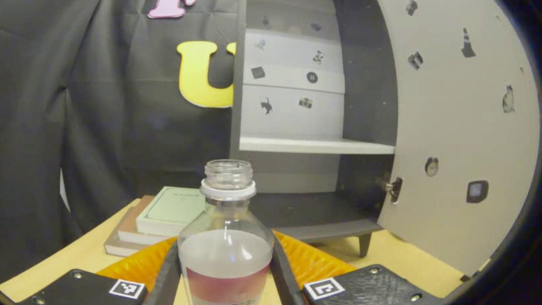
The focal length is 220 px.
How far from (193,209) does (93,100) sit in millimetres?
666

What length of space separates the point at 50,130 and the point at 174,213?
641 mm

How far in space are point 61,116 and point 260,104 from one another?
31.44 inches

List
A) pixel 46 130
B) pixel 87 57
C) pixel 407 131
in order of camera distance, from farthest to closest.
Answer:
pixel 87 57 > pixel 46 130 > pixel 407 131

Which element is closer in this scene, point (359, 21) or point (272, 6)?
point (359, 21)

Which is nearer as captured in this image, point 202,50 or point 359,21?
point 359,21

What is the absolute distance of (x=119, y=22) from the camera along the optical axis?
0.60 m

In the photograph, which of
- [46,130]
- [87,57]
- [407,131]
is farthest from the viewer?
[87,57]

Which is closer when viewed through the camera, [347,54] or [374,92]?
[374,92]

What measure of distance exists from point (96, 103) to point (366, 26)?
3.407 feet

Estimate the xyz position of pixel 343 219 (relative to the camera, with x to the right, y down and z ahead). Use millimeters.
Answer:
(190, 192, 490)

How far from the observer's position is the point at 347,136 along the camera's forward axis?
0.67 meters

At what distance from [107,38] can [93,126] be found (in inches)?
18.50

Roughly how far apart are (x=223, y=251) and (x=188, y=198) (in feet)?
1.74

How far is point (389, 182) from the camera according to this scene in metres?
0.44

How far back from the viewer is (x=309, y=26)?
627mm

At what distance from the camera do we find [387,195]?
43.6 cm

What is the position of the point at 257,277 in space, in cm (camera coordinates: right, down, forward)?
(-0.3, 9.0, 11.3)

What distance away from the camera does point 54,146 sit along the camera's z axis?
49.5 cm

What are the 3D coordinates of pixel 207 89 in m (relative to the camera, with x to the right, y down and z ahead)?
(-0.232, -0.271, 0.738)

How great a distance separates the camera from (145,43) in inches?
26.06

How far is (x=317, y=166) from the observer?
683mm

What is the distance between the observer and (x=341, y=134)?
0.71 metres
